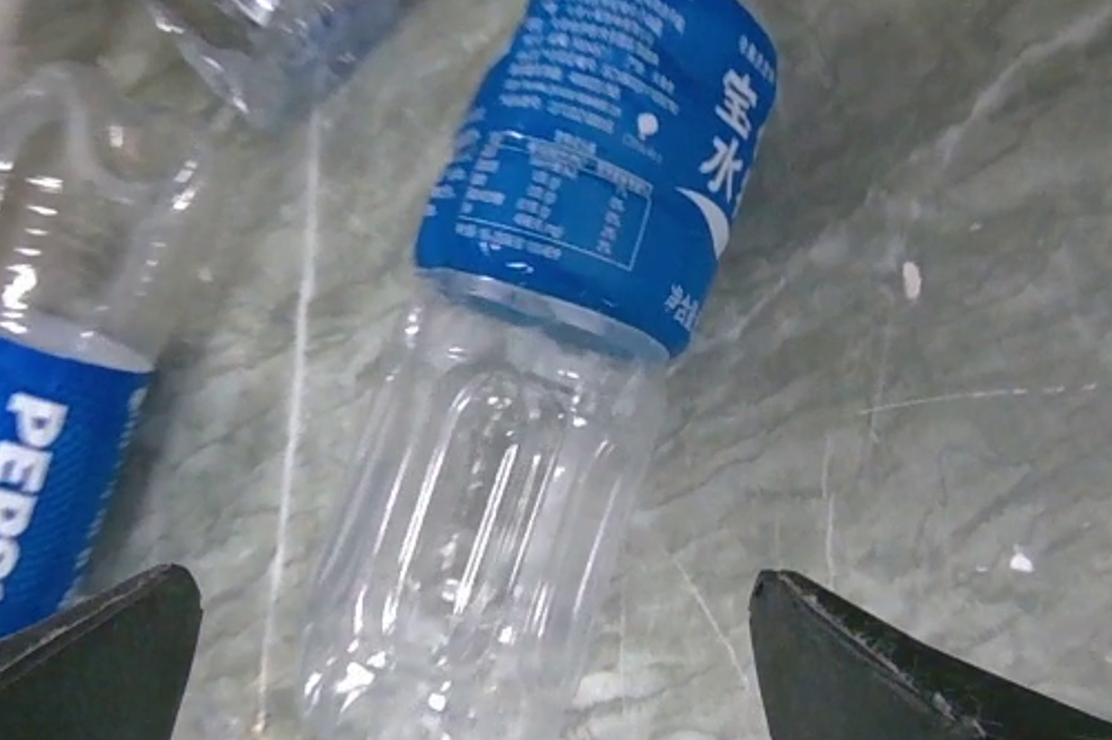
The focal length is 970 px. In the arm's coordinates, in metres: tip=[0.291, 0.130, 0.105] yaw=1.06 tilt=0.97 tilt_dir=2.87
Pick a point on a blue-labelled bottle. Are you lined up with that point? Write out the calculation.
Blue-labelled bottle: at (588, 190)
Where the gripper would land if it went straight down: (615, 565)
Gap right in the image ~ 0.011 m (measured in the arm's xy plane; from this camera angle, the point appears left of the landing spot)
Gap up in the image ~ 0.071 m
Image right, in the arm's axes = (cos(yaw), sin(yaw)) = (cos(1.06), sin(1.06)) = (0.489, 0.872)
Image up, in the arm's axes = (-sin(yaw), cos(yaw)) = (-0.872, 0.489)
Move = gap right * image right + gap up * image up = 0.011 * (0.489, 0.872) + 0.071 * (-0.872, 0.489) = (-0.057, 0.044) m
New position = tip + move = (0.291, 0.130) + (-0.057, 0.044) = (0.234, 0.174) m
Distance to move = sqrt((-0.057)**2 + 0.044**2) = 0.072 m
Lined up (within 0.02 m)? 0.072 >= 0.02, so no
